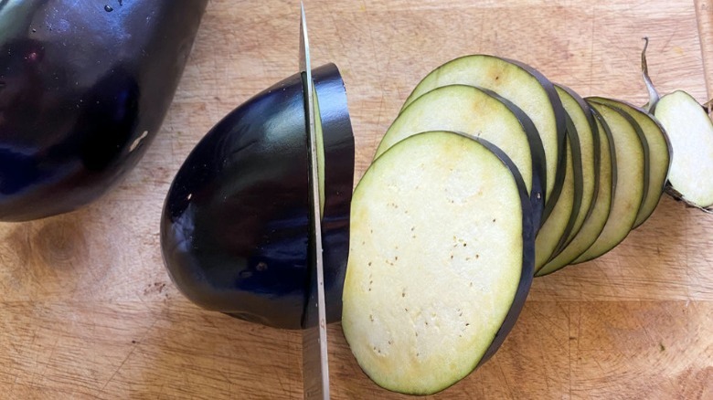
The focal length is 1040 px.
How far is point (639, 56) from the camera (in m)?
0.486
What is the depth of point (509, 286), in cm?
38.1
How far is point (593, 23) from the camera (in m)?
0.493
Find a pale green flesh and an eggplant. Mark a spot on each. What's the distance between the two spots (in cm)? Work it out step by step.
Pale green flesh: at (431, 260), depth: about 39.8 cm
Eggplant: at (261, 206), depth: about 39.5 cm
Difference in the image plane: about 6.8 cm
Depth difference = 39.8 - 39.5 = 0.3 cm
Distance = sqrt(difference in the image plane^2 + depth difference^2) = sqrt(6.8^2 + 0.3^2) = 6.8 cm
